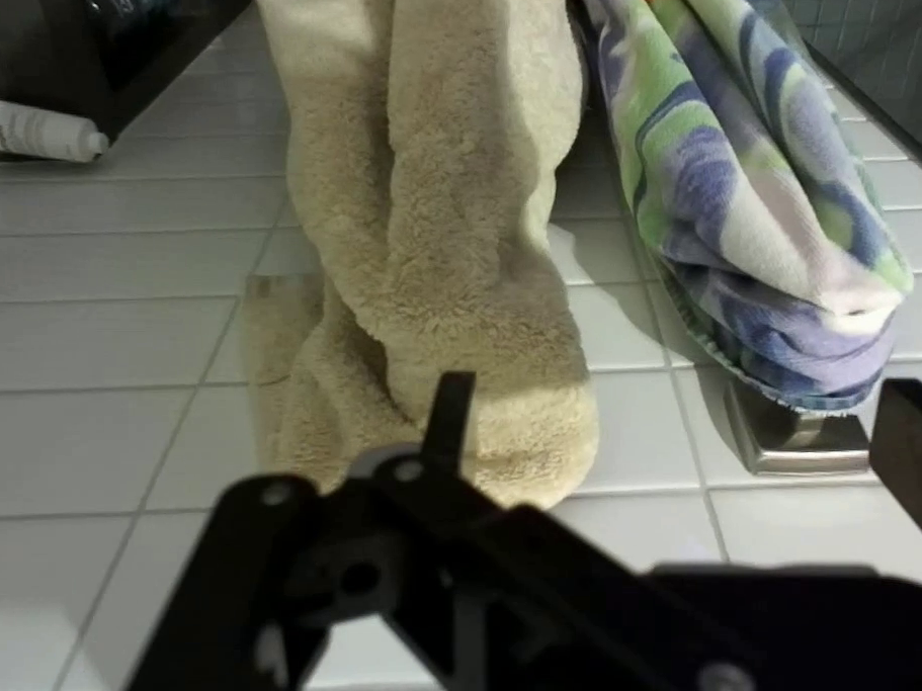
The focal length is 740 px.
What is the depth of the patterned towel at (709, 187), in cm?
34.1
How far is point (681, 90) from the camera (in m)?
0.369
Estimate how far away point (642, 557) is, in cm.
27.7
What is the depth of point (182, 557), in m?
0.274
